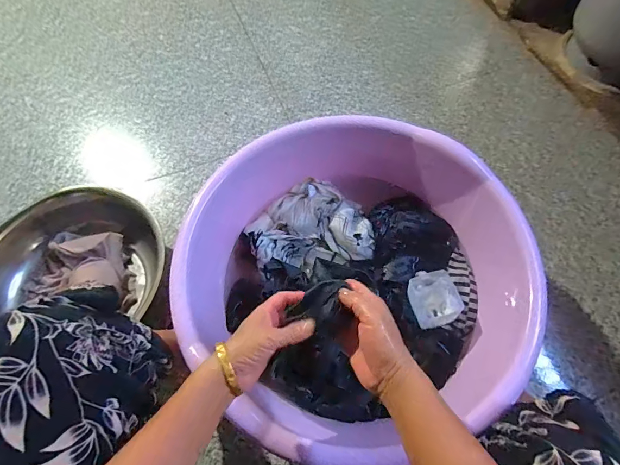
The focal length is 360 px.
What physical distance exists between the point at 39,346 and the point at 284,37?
1105 mm

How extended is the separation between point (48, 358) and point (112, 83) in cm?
99.5

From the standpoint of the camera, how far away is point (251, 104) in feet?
3.299

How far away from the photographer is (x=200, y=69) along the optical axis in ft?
3.490

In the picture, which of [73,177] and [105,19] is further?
[105,19]

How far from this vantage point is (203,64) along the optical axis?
3.529 feet

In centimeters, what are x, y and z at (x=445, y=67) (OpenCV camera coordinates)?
(39.7, -48.2, 104.4)

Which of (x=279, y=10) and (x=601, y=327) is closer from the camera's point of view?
(x=601, y=327)

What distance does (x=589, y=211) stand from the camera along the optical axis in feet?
2.726

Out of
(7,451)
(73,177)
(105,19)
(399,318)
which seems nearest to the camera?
(7,451)

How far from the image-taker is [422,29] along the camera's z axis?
113.0cm

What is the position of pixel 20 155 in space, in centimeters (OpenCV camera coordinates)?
(-75.9, -20.1, 93.5)

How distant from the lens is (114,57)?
1.098 metres

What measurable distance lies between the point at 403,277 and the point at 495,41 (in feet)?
2.903

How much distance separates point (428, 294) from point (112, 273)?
2.135ft

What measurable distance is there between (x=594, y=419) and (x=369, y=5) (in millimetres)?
1260

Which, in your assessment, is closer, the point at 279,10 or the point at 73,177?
the point at 73,177

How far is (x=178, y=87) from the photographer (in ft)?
3.379

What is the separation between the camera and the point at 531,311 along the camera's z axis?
0.532m

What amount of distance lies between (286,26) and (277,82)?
0.251m

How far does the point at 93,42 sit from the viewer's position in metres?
1.131

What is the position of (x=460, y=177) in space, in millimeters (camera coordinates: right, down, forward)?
(272, -100, 645)

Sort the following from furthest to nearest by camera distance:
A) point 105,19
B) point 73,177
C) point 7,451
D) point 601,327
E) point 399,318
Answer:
point 105,19 → point 73,177 → point 601,327 → point 399,318 → point 7,451
